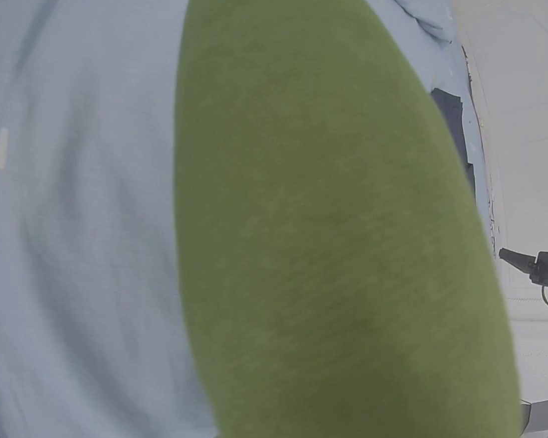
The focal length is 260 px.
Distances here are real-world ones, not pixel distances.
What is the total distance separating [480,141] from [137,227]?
3.268ft

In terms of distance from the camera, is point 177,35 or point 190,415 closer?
point 190,415

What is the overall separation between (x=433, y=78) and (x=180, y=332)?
690mm

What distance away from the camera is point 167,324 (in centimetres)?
17.9

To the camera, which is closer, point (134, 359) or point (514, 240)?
point (134, 359)

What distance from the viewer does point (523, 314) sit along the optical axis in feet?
1.801

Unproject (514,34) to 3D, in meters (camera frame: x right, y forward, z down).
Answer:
(0.851, 0.577, -0.747)

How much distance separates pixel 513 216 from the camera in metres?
0.615

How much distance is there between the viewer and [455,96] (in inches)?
19.48

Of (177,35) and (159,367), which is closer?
(159,367)

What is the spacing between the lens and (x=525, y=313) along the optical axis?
54.4 cm

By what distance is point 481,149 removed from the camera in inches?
26.68

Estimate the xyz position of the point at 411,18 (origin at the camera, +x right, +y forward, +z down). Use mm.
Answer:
(314, 502, -529)

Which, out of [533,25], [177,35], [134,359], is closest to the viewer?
[134,359]

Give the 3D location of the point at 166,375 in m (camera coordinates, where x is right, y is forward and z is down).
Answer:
(-0.084, 0.170, 0.110)

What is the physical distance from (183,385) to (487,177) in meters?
0.989

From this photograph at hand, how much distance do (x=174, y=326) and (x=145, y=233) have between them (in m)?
0.068

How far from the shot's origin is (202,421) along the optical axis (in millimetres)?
174

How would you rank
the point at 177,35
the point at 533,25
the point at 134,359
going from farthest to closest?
the point at 533,25, the point at 177,35, the point at 134,359

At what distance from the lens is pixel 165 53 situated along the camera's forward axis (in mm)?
198

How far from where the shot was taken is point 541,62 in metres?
0.504

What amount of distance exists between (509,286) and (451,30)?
850 mm

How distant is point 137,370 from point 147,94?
0.651ft
